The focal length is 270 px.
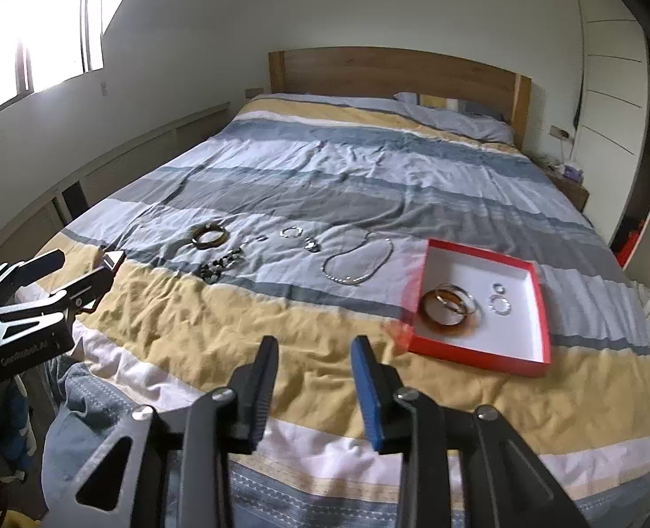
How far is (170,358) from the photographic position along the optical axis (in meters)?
0.297

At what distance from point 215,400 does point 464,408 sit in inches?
11.53

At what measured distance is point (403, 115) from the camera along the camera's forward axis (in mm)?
1327

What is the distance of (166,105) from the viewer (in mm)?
1357

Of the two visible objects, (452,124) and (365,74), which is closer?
(452,124)

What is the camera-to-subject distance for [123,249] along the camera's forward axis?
1.629 ft

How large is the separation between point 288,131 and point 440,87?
3.605 feet

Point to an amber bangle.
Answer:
(444, 313)

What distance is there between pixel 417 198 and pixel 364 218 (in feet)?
0.588

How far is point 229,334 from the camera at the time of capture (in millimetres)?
335

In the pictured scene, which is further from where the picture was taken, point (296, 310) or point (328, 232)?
point (328, 232)

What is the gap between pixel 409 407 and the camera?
0.071 metres

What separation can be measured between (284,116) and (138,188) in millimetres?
914

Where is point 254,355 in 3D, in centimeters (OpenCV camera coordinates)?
(-8.4, 11.0, 30.6)

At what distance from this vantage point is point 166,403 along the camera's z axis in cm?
25.2

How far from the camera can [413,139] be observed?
1.090m

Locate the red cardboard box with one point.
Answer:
(523,353)

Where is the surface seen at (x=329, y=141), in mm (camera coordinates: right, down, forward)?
(20, -503, 1036)

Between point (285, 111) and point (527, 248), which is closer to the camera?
point (527, 248)
